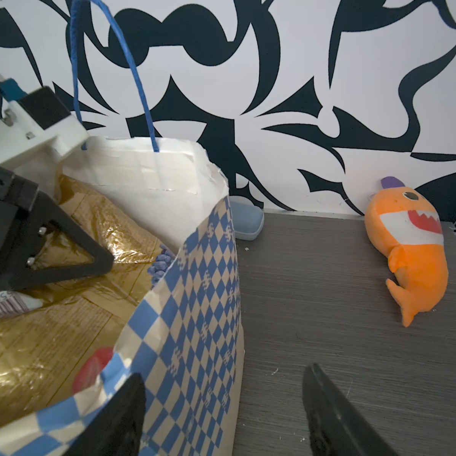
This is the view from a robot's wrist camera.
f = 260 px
(1) Checking alignment with the plush shark near (x=408, y=244): does the arm go left or right? Return JSON.
Solution: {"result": "right"}
(2) The plush shark near (x=408, y=244): still ahead of the fingertips after they advance 5.3 inches in the direction they face? Return JSON.
Solution: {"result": true}
(3) Advance the TCP 5.7 inches along its approach direction: would it remain short of the large gold packet near (x=5, y=347)? Return JSON.
Solution: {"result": false}
